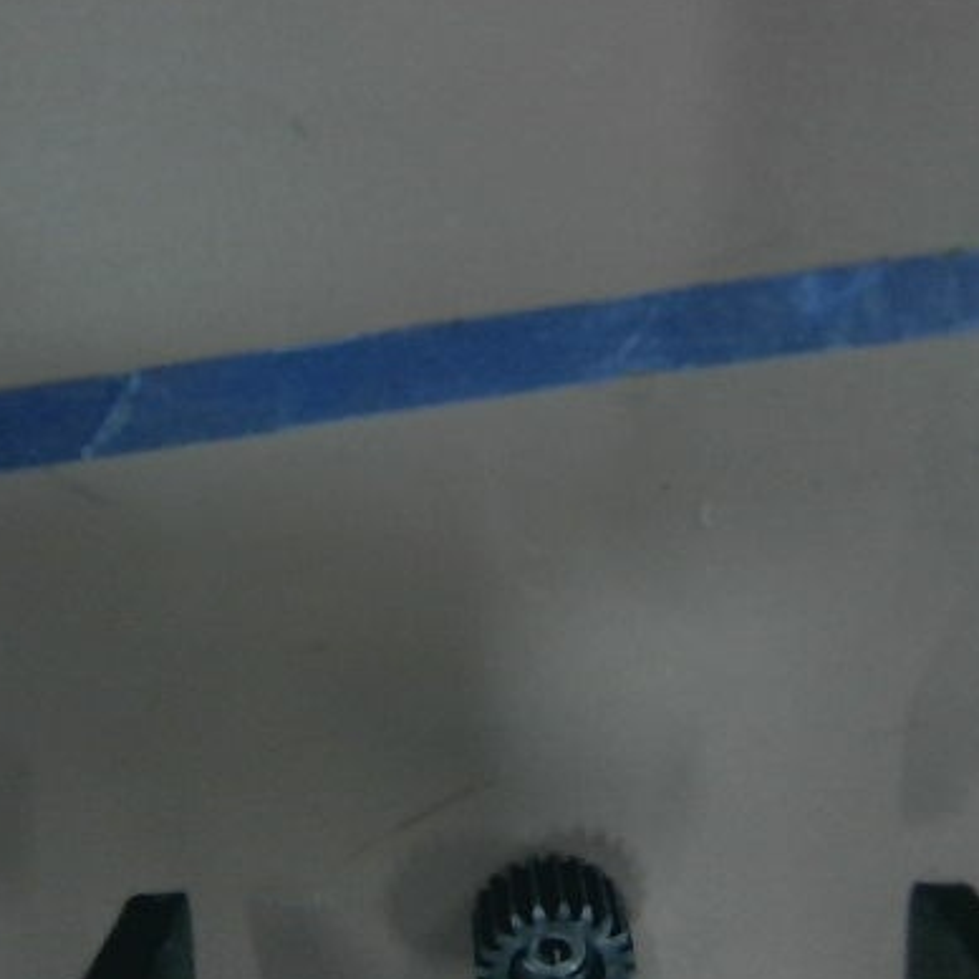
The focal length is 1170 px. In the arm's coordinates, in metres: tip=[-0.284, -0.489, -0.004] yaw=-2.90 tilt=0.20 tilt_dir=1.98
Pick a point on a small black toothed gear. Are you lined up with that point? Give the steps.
Small black toothed gear: pixel (553, 944)
Where the gripper would land: (541, 913)
Offset right in the picture ≈ 0.002 m
Offset up in the picture ≈ -0.006 m
Picture right, in the arm's axes = (cos(yaw), sin(yaw)) = (cos(-2.90), sin(-2.90)) = (-0.971, -0.239)
Picture up, in the arm's axes = (-sin(yaw), cos(yaw)) = (0.239, -0.971)
Move = offset right · picture right + offset up · picture up = 0.002 · (-0.971, -0.239) + (-0.006) · (0.239, -0.971) = (-0.003, 0.005) m
Target = tip + move = (-0.284, -0.489) + (-0.003, 0.005) = (-0.287, -0.484) m
Length of the move = √((-0.003)² + 0.005²) = 0.006 m
Lined up (within 0.02 m)? 0.006 < 0.02, so yes
